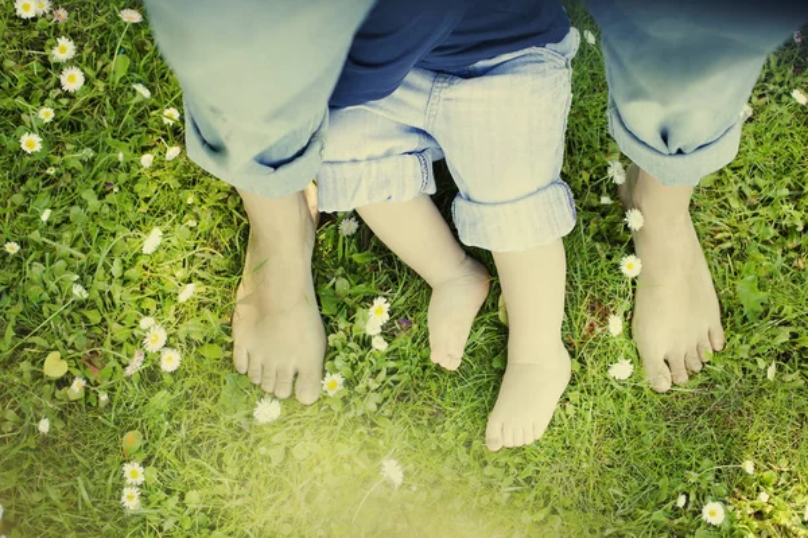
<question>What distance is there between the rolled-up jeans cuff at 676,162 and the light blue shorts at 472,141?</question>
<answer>approx. 0.21 m</answer>
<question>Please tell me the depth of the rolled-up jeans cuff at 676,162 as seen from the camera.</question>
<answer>approx. 1.09 m</answer>
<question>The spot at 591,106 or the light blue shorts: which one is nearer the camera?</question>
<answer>the light blue shorts</answer>
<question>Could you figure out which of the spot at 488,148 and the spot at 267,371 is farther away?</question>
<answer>the spot at 267,371</answer>
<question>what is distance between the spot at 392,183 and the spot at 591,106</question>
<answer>approx. 0.35 m</answer>
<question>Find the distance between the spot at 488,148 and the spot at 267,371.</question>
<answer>approx. 0.40 m</answer>
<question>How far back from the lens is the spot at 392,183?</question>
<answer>approx. 1.23 m</answer>
